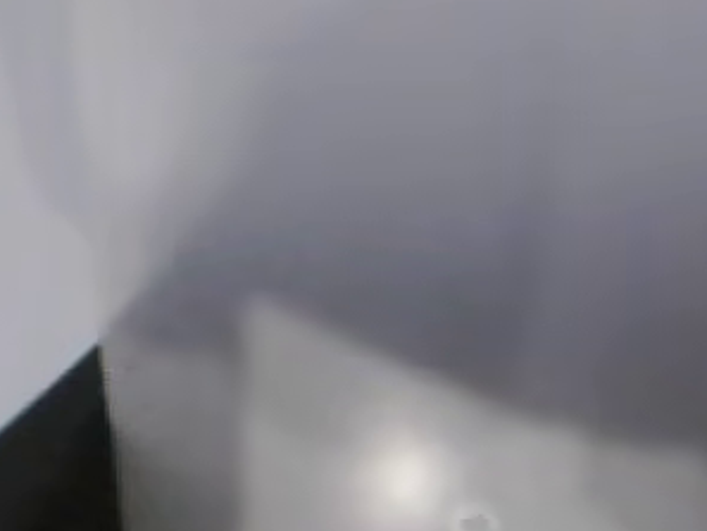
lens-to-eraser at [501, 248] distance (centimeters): 9.1
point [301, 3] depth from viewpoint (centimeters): 8.5
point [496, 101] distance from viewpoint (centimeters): 8.6
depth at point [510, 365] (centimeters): 9.5
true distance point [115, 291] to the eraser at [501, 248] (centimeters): 3.1
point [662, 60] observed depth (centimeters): 8.3
